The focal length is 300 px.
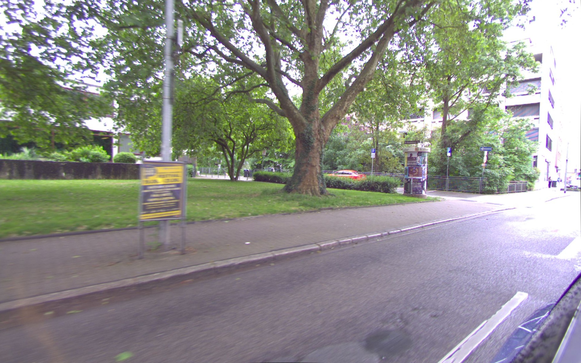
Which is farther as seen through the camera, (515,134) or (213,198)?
(515,134)

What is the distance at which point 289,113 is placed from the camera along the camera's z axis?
12.1 m

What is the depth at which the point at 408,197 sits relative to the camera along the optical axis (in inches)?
618

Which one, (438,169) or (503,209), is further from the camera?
(438,169)

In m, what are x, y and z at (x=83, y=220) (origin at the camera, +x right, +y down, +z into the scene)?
(-4.44, 0.90, 6.58)

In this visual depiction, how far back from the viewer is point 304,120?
12.4 m

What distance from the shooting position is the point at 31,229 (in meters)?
5.81

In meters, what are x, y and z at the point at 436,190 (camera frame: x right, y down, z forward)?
(11.77, 0.96, 23.58)

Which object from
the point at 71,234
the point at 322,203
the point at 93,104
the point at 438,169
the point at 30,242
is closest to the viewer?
the point at 30,242

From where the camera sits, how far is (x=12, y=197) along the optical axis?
33.3 feet

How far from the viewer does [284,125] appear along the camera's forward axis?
80.9 feet

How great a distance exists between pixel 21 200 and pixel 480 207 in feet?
59.4

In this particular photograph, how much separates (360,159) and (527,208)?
66.9ft

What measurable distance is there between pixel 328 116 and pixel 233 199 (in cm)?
568

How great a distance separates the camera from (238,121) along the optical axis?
24724 millimetres

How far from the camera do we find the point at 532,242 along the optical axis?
7.05 meters

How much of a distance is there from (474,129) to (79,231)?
27.6 m

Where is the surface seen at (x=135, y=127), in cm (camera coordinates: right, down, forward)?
(-794, -253, 1572)

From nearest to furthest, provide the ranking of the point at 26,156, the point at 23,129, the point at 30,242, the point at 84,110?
the point at 30,242
the point at 84,110
the point at 23,129
the point at 26,156

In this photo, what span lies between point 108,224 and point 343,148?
31.0 meters

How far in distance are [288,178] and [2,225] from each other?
363 inches

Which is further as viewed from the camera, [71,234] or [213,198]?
[213,198]

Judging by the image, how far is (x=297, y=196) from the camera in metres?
11.9
